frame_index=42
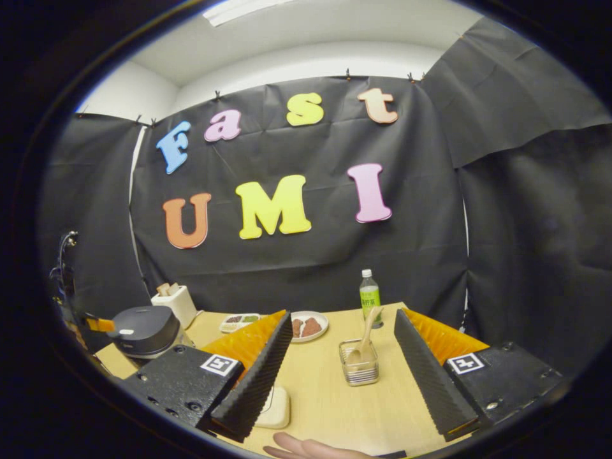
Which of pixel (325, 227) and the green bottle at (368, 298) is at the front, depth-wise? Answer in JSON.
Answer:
{"value": "green bottle at (368, 298)"}
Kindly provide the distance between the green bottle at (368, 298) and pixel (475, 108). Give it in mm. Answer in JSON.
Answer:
{"value_mm": 984}
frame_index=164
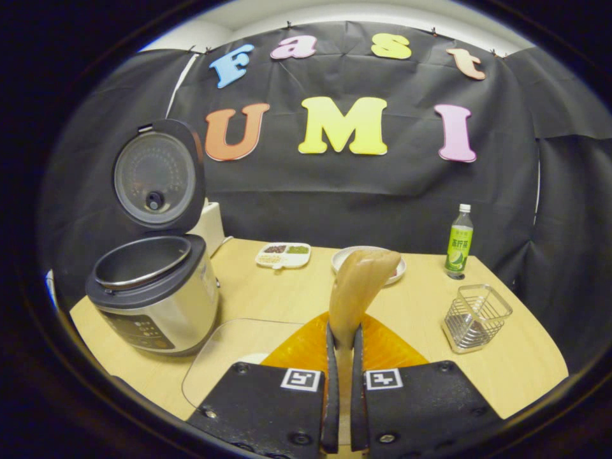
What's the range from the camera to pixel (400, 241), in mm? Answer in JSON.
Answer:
{"value_mm": 775}
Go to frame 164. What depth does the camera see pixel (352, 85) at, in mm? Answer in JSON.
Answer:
{"value_mm": 648}
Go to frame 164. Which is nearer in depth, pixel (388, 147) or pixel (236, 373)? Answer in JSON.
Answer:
{"value": "pixel (236, 373)"}
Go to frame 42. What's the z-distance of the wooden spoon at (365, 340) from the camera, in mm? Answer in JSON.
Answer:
{"value_mm": 365}
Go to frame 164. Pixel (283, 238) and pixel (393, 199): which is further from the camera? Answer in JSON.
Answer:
{"value": "pixel (283, 238)"}
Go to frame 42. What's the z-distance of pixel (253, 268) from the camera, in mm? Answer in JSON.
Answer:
{"value_mm": 957}
